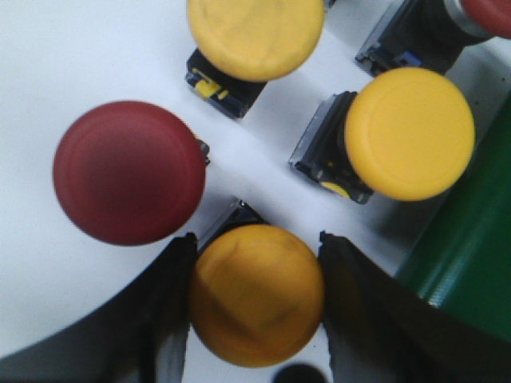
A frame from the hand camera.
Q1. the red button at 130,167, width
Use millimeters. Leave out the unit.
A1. 38

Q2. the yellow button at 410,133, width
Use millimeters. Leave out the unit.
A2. 38

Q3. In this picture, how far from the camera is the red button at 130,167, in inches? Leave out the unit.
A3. 4

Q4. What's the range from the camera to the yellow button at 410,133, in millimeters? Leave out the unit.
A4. 111

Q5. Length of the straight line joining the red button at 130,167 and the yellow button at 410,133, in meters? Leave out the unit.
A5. 0.08

